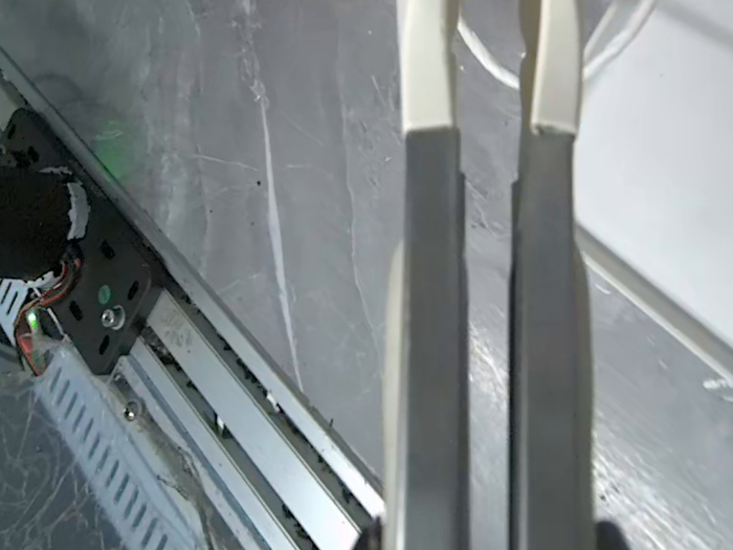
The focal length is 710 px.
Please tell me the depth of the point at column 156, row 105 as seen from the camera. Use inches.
18.1

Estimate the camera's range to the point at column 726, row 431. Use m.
0.246

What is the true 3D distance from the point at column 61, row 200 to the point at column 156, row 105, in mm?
77

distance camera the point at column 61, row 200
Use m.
0.461

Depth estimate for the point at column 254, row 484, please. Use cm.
38.6

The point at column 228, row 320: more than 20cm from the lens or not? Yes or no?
yes

